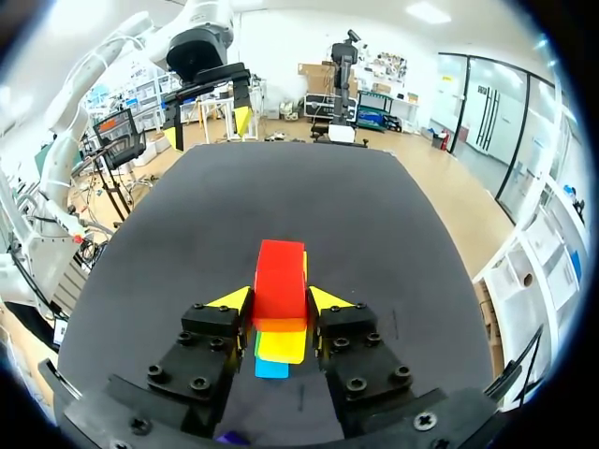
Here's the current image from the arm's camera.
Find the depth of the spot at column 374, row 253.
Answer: 27.7 centimetres.
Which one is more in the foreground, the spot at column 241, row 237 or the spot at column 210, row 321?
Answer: The spot at column 210, row 321.
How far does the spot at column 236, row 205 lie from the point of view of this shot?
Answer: 36.0 centimetres.
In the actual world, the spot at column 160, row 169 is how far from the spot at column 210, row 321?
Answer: 268.2 centimetres.
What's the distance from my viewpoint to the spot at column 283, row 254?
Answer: 13.4 centimetres.
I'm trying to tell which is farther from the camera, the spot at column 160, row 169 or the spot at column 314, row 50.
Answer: The spot at column 314, row 50.
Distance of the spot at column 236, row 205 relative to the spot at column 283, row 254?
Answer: 25.0 centimetres.
